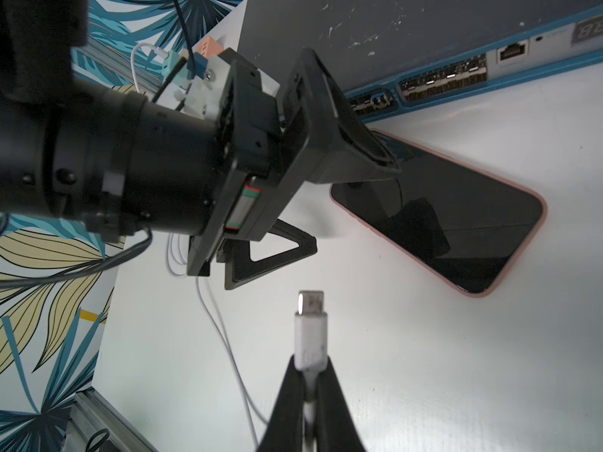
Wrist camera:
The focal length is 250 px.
What distance separates the surface at (519,424) from the camera? 144 mm.
Guess how far the surface at (355,217) is from the lens. 234 mm.
How far does the camera sit from the surface at (513,68)? 171 mm.
the surface at (300,315) further from lens than the surface at (346,48) Nope.
how far away is the surface at (556,33) from the camera in this shot 144 mm.
The surface at (387,297) is how far from the camera? 204 mm.
